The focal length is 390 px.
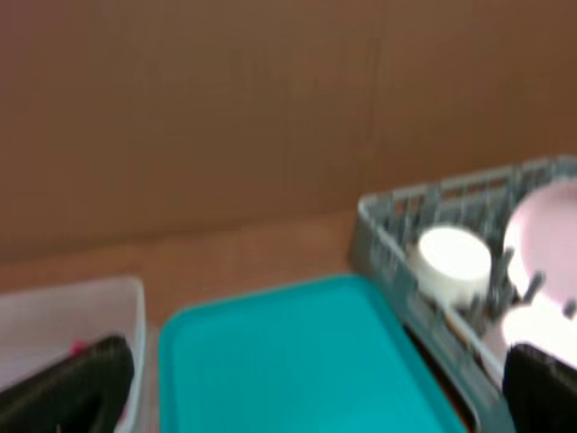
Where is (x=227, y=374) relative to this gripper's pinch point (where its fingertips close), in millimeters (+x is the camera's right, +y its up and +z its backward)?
(-78, -154, -374)

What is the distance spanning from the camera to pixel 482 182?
668 millimetres

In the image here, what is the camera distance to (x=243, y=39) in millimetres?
527

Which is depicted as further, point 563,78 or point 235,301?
point 563,78

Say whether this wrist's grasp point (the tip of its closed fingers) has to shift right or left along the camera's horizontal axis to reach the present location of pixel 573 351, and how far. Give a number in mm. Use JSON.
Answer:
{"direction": "right", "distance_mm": 292}

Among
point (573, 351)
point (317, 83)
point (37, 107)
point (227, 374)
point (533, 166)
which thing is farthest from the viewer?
point (533, 166)

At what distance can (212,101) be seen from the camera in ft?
1.85

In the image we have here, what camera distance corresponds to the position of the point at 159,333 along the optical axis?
1.687 feet

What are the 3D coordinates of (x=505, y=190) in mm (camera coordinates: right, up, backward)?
(399, 48, -686)

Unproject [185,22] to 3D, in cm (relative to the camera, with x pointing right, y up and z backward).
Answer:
(-12.7, 24.3, -49.8)

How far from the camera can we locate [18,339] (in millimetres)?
479

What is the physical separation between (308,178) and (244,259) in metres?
0.18

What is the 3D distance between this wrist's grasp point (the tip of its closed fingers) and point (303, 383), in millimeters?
398

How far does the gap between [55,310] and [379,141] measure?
531 mm

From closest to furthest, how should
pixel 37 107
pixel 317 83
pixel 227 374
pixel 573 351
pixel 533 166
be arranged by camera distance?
pixel 573 351, pixel 227 374, pixel 37 107, pixel 317 83, pixel 533 166

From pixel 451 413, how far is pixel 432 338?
3.21 inches

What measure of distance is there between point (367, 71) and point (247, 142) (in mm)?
216

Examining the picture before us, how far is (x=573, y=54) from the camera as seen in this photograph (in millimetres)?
678

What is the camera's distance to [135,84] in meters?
0.53

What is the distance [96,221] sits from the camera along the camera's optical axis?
2.055 feet

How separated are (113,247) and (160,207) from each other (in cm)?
10.5

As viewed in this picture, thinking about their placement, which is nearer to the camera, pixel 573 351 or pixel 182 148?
pixel 573 351

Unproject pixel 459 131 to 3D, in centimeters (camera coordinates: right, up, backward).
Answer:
(32.2, 15.9, -70.9)

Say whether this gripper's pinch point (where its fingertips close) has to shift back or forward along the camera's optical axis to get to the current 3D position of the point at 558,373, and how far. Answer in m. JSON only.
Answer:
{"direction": "back", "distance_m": 0.023}

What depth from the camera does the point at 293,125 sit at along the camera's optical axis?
0.62 metres

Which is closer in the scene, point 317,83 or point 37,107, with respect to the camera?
point 37,107

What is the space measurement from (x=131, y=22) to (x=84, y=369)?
0.51m
